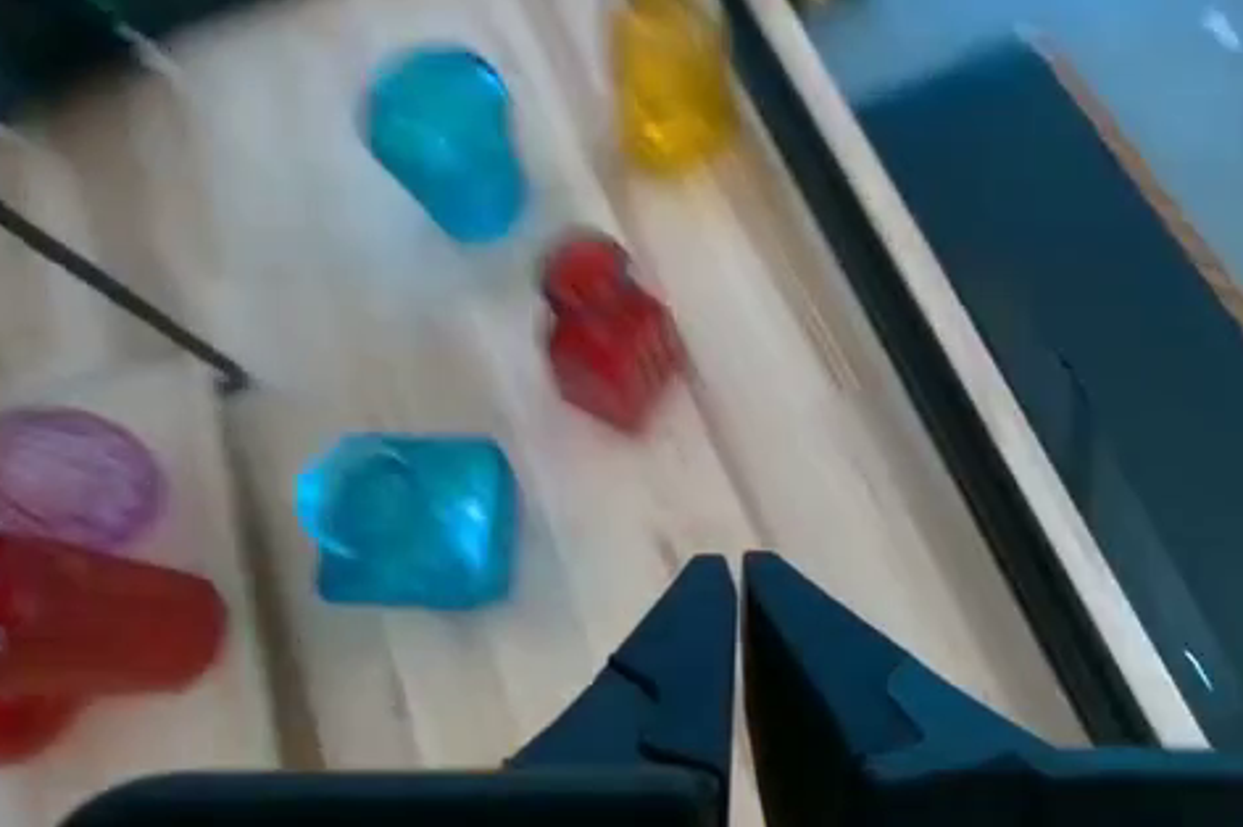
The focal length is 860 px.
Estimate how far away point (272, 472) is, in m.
0.435
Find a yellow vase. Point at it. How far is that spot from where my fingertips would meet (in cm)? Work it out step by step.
Where the fingertips would meet: pixel (734, 589), depth: about 10.9 cm
Yellow vase: pixel (672, 75), depth: about 39.9 cm
Ahead = object depth - fingertip depth = 39.9 - 10.9 = 29.0 cm
Right of the fingertips: about -0.1 cm
Down from the fingertips: about -19.1 cm
Distance = sqrt(ahead^2 + right^2 + down^2) = sqrt(29.0^2 + (-0.1)^2 + (-19.1)^2) = 34.7 cm
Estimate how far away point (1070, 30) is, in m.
1.456
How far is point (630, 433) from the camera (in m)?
0.418
